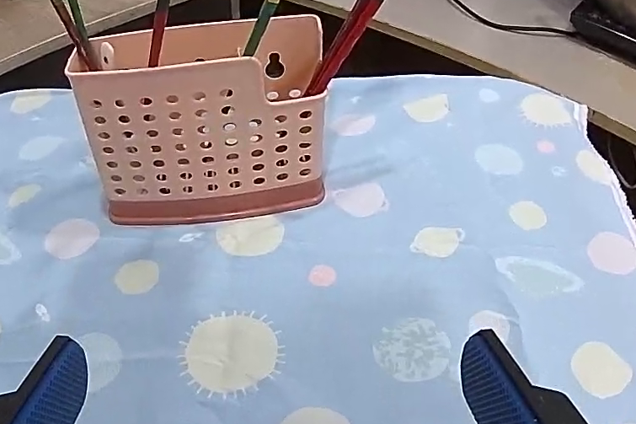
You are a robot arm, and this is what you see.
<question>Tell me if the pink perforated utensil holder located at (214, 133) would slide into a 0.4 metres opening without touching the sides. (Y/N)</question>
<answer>Y</answer>
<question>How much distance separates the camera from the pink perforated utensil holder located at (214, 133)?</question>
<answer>0.382 metres</answer>
